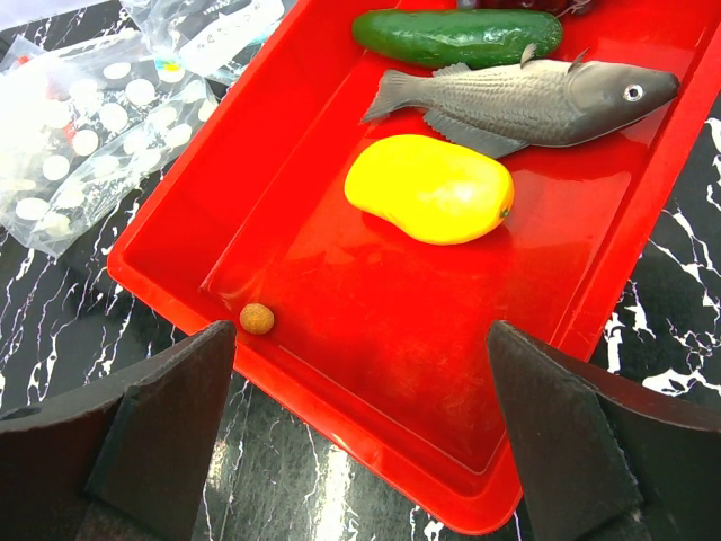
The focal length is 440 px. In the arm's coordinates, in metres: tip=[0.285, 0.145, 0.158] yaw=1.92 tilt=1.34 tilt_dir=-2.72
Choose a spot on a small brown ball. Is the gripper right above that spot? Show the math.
Small brown ball: pixel (256, 316)
Where the gripper would land: (439, 403)
Offset right in the picture ≈ -0.119 m
Offset up in the picture ≈ 0.064 m
Picture right, in the arm's axes = (cos(yaw), sin(yaw)) = (cos(1.92), sin(1.92)) = (-0.342, 0.940)
Picture up, in the arm's axes = (-sin(yaw), cos(yaw)) = (-0.940, -0.342)
Move = offset right * picture right + offset up * picture up = -0.119 * (-0.342, 0.940) + 0.064 * (-0.940, -0.342) = (-0.019, -0.134) m
Goal = tip + move = (0.285, 0.145) + (-0.019, -0.134) = (0.266, 0.011) m
Length of the move = sqrt((-0.019)^2 + (-0.134)^2) = 0.135 m
Lined up (within 0.02 m)? 0.135 >= 0.02, so no
